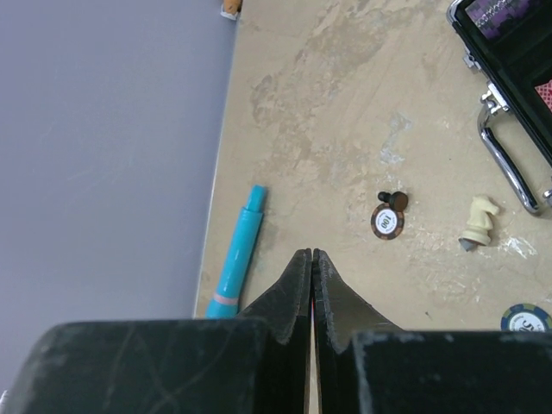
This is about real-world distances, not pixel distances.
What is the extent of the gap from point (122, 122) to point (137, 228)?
0.572 ft

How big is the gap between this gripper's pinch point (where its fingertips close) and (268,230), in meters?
0.392

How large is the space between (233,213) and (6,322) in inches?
13.55

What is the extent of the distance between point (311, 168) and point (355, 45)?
16.0cm

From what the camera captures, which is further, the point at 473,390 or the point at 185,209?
the point at 185,209

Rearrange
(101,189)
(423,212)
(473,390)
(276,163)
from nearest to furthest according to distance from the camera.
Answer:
(473,390)
(423,212)
(276,163)
(101,189)

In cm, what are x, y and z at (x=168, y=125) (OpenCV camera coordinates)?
(-18.2, -14.0, 66.6)

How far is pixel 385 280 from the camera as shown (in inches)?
15.06

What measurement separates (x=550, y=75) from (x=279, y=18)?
41.0 centimetres

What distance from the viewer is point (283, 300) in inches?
3.58

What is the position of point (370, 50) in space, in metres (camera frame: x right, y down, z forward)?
(0.111, -0.184, 0.431)

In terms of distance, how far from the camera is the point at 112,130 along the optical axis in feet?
2.007

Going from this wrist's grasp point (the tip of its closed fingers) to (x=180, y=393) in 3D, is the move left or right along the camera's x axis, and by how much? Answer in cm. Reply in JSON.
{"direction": "left", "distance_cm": 2.2}

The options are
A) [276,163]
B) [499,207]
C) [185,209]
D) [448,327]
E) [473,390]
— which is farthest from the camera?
[185,209]

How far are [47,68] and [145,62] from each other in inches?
5.41

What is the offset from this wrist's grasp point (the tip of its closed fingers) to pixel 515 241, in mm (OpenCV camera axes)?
(186, 1, 144)

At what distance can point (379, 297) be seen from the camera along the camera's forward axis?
0.387m

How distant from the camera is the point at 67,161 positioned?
1.899ft

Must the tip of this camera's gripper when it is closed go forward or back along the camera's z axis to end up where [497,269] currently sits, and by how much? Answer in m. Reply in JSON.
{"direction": "forward", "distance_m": 0.153}

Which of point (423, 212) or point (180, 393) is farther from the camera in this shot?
point (423, 212)

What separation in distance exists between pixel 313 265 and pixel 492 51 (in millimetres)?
277

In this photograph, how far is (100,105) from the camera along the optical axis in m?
0.598

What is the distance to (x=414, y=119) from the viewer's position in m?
0.377

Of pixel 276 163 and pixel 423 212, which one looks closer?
pixel 423 212

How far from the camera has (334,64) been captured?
1.554ft

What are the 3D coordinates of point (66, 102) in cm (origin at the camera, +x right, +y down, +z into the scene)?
(-29.8, -15.0, 57.0)

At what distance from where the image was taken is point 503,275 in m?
0.296
